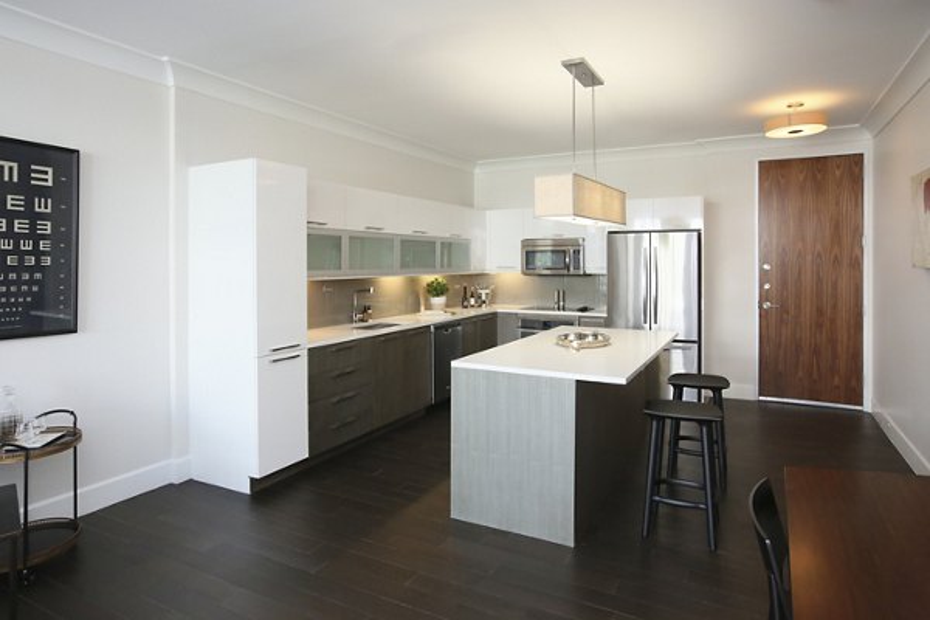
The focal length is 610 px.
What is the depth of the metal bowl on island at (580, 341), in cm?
415.2
